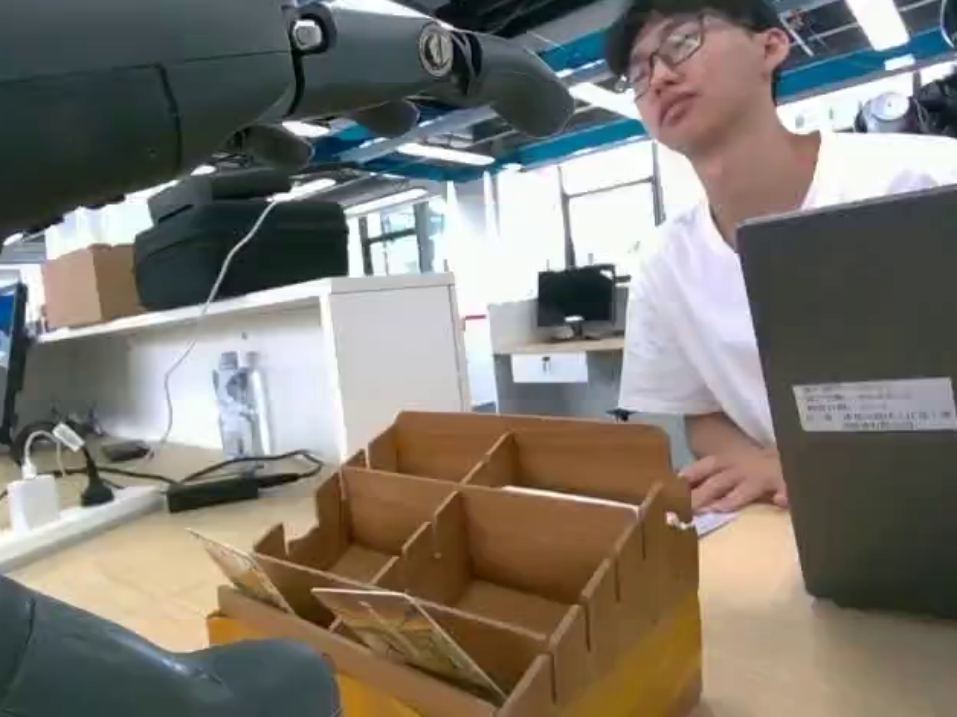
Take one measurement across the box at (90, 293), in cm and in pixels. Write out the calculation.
True span: about 11.0 cm
Edges: (83, 249), (95, 321)
Span in pixels = sqrt((95 - 83)^2 + (321 - 249)^2) = 73 px
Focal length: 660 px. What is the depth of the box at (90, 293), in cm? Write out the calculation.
Distance from the camera = focal length * true span / span in pixels = 660 * 11.0 / 73 = 99.5 cm
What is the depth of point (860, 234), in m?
0.288
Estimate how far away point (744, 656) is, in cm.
35.7
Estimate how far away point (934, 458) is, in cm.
31.9
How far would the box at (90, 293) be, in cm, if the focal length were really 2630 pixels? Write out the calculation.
Distance from the camera = focal length * true span / span in pixels = 2630 * 11.0 / 73 = 396.3 cm
